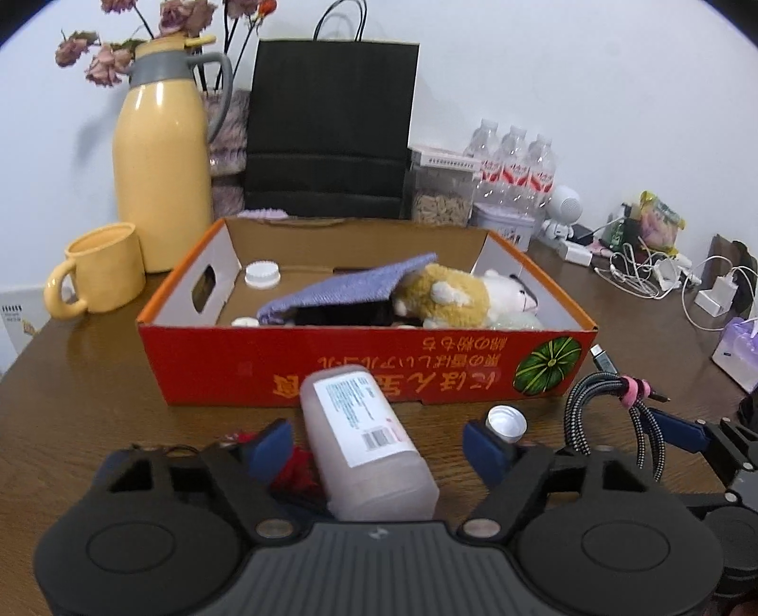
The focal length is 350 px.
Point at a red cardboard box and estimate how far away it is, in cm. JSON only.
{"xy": [203, 360], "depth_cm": 20.0}
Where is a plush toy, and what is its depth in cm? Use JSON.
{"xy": [443, 296], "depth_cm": 27.4}
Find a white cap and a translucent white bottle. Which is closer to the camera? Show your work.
White cap: pixel (261, 275), depth ≈ 36.7 cm
Translucent white bottle: pixel (374, 475), depth ≈ 13.2 cm
Compare the depths: 13.2 < 36.7
Closer to the camera: translucent white bottle
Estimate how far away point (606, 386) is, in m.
0.19
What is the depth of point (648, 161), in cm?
59.4
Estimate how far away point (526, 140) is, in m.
0.58
